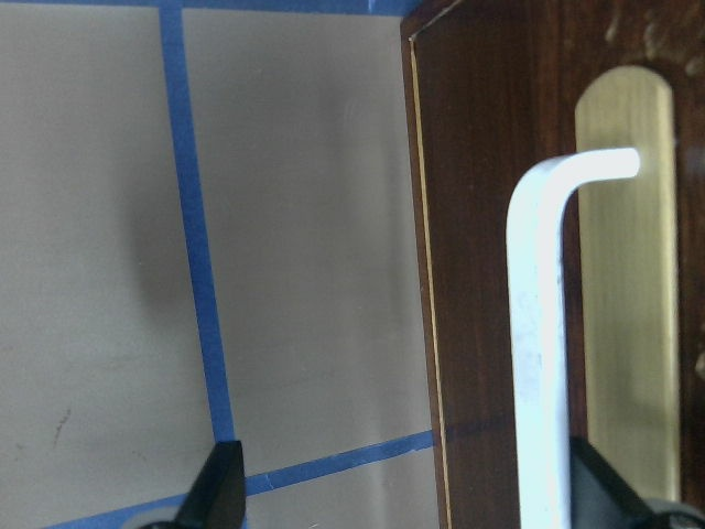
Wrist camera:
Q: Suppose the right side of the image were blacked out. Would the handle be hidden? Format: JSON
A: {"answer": "yes"}
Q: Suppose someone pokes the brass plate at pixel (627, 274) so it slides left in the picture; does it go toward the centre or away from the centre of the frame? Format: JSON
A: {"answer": "toward the centre"}
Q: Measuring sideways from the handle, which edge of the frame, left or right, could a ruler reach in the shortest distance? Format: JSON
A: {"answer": "right"}
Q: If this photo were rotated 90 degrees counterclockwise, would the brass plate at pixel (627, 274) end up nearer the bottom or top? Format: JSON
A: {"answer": "top"}
